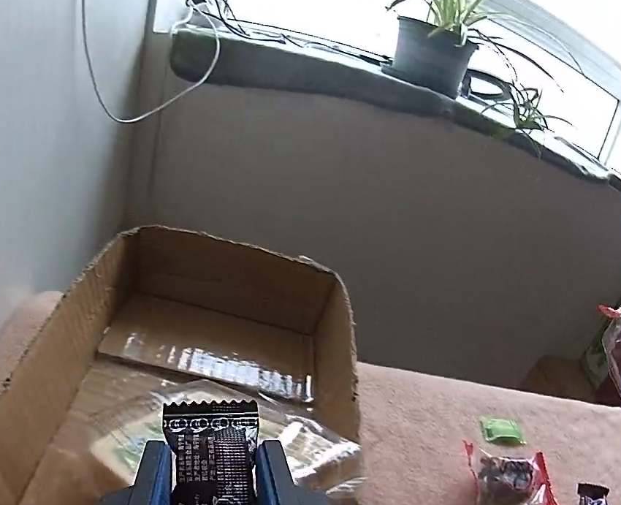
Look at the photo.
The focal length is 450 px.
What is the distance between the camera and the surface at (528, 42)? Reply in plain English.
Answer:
Judging by eye, the surface at (528, 42) is 1.362m from the camera.
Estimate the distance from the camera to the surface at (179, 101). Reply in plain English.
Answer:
The surface at (179, 101) is at a depth of 0.643m.
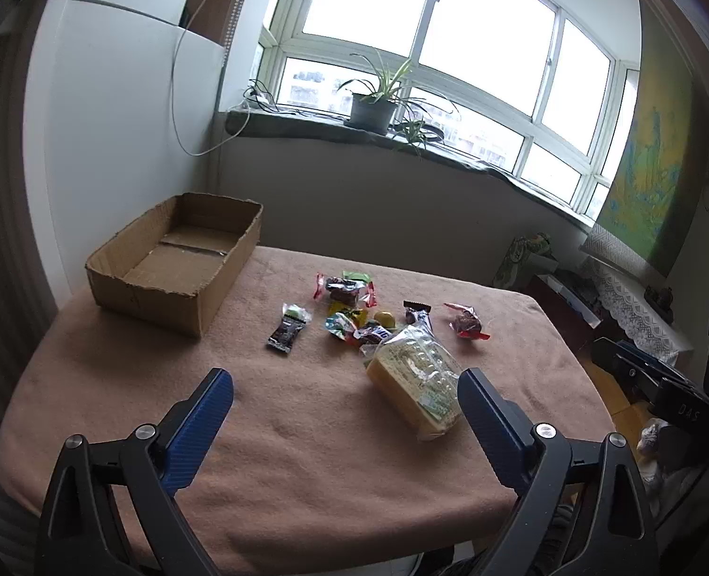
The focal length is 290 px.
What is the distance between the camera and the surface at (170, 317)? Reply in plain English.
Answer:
Judging by eye, the surface at (170, 317) is 0.254m from the camera.
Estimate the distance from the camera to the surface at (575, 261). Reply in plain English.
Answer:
The surface at (575, 261) is at a depth of 1.109m.
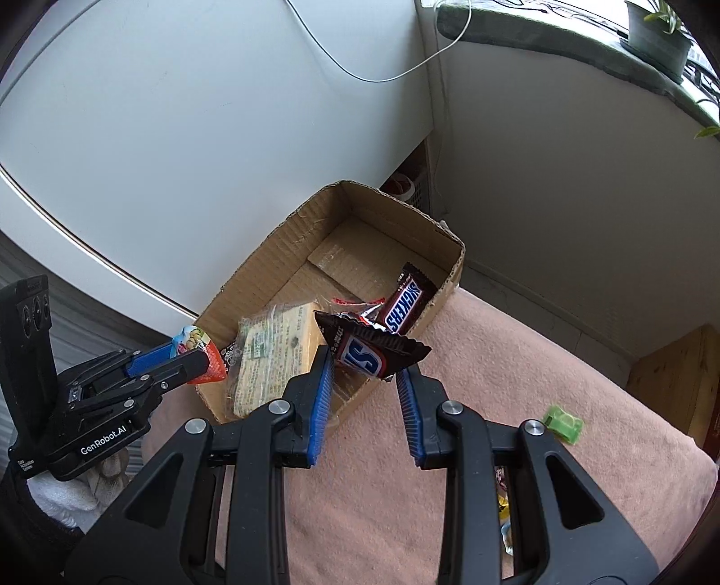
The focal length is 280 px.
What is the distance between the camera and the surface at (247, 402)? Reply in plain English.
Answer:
Judging by eye, the surface at (247, 402) is 0.192m from the camera.
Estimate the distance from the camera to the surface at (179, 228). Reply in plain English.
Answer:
The surface at (179, 228) is at a depth of 0.255m.
